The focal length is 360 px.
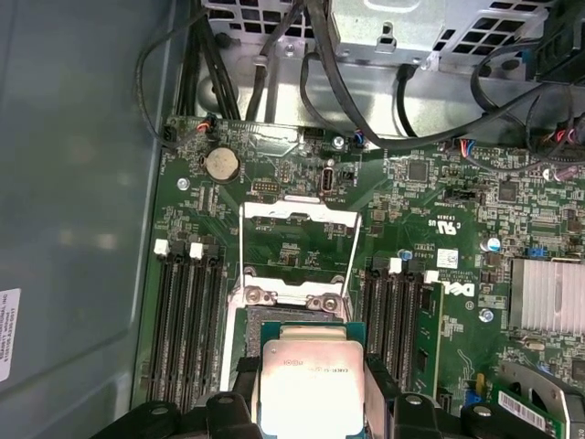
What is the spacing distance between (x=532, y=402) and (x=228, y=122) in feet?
0.735

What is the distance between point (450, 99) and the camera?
0.247 m

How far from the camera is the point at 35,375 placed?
0.436 ft

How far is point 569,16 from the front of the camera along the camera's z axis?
167mm

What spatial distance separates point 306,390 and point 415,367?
3.64 inches

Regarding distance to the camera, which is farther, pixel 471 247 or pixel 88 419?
pixel 471 247

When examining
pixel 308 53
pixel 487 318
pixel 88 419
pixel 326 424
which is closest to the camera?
pixel 326 424

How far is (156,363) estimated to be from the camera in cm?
21.7

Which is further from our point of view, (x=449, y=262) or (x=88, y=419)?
(x=449, y=262)

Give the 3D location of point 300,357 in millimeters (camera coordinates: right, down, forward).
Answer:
(4, 56, 151)

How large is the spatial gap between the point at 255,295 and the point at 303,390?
7.8 cm

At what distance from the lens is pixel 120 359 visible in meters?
0.203

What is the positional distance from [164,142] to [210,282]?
0.087m

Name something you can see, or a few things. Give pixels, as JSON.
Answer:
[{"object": "cpu cover", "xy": [302, 208]}]

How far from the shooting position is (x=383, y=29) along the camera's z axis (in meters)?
0.152

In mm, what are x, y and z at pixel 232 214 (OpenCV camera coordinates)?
(-36, -5, 226)

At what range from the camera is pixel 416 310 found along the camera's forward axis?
217 mm

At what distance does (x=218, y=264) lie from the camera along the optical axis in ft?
0.725
